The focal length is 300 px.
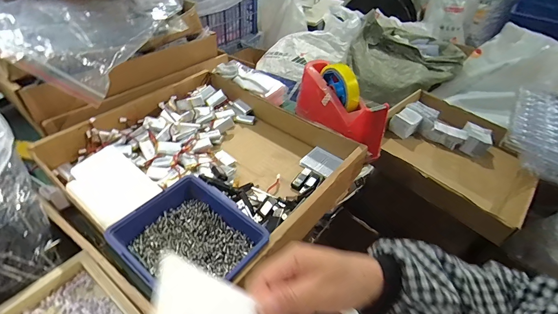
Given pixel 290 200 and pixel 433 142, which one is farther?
pixel 433 142

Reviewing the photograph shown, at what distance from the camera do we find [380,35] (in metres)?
1.367

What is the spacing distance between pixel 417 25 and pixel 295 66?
28.63 inches

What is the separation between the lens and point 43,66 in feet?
1.398

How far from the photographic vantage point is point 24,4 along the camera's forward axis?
0.461 m

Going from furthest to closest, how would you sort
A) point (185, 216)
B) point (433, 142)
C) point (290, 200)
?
point (433, 142) > point (290, 200) > point (185, 216)

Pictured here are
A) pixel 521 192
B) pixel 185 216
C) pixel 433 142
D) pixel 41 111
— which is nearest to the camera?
pixel 185 216

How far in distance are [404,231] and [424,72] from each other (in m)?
0.726

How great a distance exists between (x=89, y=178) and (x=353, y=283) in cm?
39.7

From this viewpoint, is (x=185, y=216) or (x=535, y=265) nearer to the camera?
(x=185, y=216)

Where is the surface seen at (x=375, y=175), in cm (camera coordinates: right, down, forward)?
(25.8, 4.9, 80.6)

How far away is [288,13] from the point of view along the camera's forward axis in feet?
5.719

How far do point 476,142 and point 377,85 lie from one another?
1.879ft

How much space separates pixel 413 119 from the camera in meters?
0.835

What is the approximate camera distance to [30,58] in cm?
41.8

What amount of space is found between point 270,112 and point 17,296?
0.427 meters

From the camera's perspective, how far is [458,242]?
0.800 meters

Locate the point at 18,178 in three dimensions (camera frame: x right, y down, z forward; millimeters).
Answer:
(-294, 24, 342)

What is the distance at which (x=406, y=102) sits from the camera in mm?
919

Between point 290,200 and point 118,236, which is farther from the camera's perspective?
point 290,200

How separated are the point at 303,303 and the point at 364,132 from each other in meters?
0.319

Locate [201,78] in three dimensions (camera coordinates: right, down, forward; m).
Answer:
(-0.158, -0.161, 0.618)

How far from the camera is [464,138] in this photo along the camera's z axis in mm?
805
